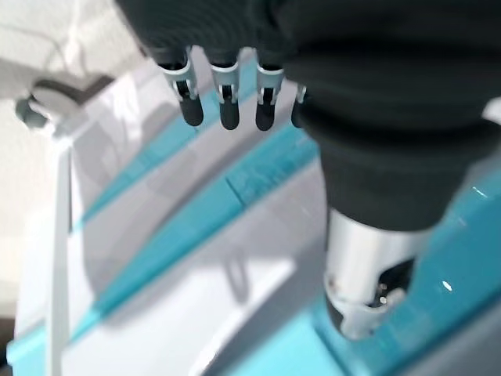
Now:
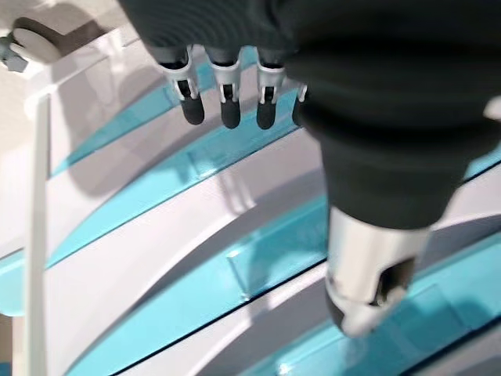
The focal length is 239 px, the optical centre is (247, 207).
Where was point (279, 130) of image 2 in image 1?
hidden
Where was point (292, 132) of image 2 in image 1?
hidden
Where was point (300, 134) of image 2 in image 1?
hidden
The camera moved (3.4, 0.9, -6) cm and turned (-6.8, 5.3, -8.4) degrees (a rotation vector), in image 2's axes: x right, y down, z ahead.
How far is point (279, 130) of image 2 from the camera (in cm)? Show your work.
Match in image 1: hidden, so can't triangulate
Estimated depth ≈ 26.2 cm
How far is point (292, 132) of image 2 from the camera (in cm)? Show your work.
Match in image 1: hidden, so can't triangulate
Estimated depth ≈ 25.7 cm
